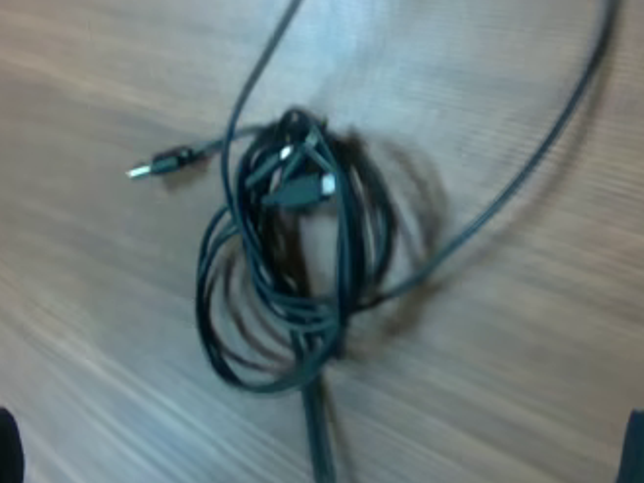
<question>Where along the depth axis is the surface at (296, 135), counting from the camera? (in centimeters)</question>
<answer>27.5</answer>
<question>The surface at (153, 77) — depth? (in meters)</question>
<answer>0.341</answer>
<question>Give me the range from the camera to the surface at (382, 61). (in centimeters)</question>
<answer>26.9</answer>
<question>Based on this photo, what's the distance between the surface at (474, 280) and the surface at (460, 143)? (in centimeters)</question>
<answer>5.5</answer>
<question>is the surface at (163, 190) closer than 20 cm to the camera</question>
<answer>nope</answer>
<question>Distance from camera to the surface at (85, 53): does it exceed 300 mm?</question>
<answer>yep</answer>
